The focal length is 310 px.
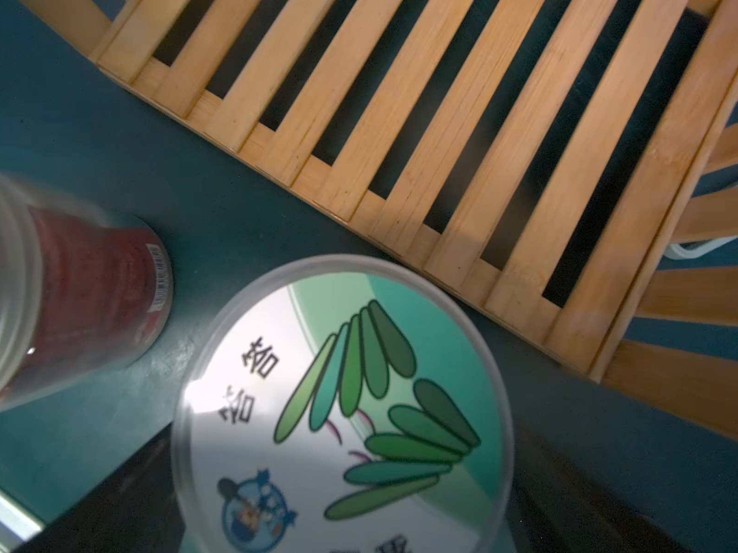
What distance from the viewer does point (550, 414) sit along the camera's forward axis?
171mm

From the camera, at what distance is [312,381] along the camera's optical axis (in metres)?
0.07

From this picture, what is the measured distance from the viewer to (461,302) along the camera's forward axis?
170 mm

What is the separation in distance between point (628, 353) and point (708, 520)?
0.10 metres

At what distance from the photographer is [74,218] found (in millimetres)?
103

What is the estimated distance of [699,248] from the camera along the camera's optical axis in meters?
0.17

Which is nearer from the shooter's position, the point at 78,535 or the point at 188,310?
the point at 78,535

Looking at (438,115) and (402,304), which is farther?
(438,115)

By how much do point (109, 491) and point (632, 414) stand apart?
22.0cm

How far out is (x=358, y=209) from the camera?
0.500 feet

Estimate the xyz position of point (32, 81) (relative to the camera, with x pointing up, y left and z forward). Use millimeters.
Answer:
(105, 195, 157)

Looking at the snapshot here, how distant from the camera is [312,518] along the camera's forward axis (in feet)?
0.23

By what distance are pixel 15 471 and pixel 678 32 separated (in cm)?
41.5

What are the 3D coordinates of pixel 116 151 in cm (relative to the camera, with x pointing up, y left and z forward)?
(6.6, 14.2, 15.9)

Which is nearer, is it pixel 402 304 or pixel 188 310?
pixel 402 304

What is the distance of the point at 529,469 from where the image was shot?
8.4 centimetres

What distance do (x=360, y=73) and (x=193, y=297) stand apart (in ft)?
0.48

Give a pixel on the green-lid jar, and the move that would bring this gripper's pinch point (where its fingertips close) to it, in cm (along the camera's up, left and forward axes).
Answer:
(344, 411), offset (1.7, -0.2, -2.5)
